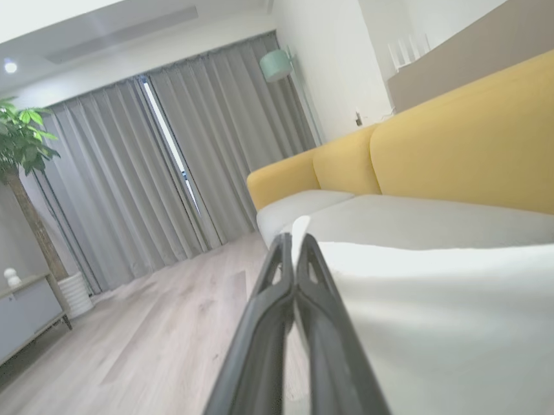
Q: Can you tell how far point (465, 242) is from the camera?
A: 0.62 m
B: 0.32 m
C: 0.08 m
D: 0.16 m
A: A
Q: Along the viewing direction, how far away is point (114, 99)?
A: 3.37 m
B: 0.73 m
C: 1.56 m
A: A
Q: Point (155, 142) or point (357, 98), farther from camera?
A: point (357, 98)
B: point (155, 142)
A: B
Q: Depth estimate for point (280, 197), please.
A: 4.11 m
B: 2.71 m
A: B
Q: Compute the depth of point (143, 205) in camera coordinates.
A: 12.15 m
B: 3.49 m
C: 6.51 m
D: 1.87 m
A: B
